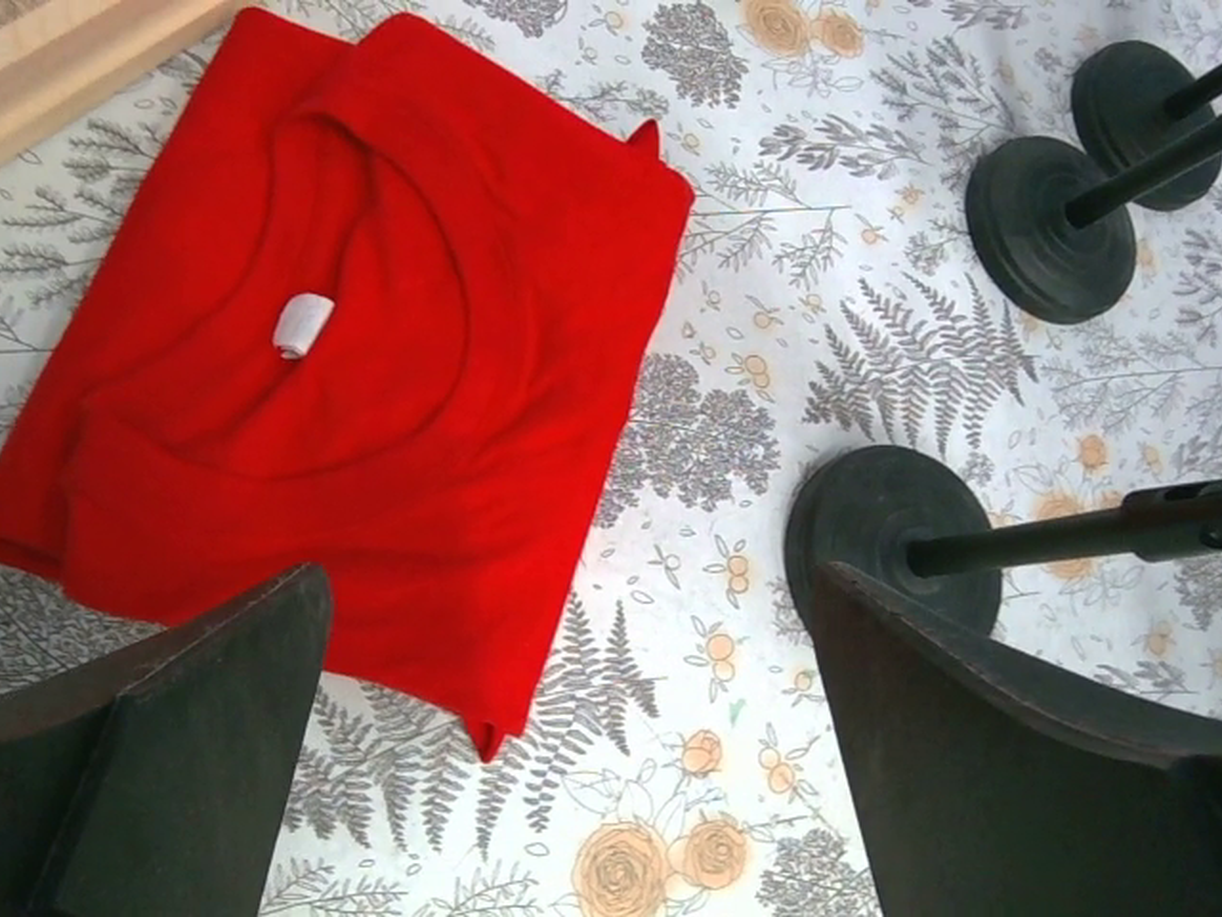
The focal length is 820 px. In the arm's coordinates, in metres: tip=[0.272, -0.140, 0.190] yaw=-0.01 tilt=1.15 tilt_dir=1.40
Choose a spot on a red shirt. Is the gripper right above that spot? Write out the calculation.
Red shirt: pixel (377, 180)
Spot straight below the gripper: (432, 621)
Gap right in the picture ≈ -0.031 m
Gap up in the picture ≈ 0.165 m
Picture right, in the arm's axes = (cos(yaw), sin(yaw)) = (cos(-0.01), sin(-0.01)) = (1.000, -0.010)
Picture up, in the arm's axes = (-sin(yaw), cos(yaw)) = (0.010, 1.000)
Move = gap right × picture right + gap up × picture up = -0.031 × (1.000, -0.010) + 0.165 × (0.010, 1.000) = (-0.029, 0.165) m
New position = tip + move = (0.272, -0.140) + (-0.029, 0.165) = (0.243, 0.025) m
Length of the move = √((-0.029)² + 0.165²) = 0.168 m
Lined up (within 0.02 m)? 0.168 ≥ 0.02, so no
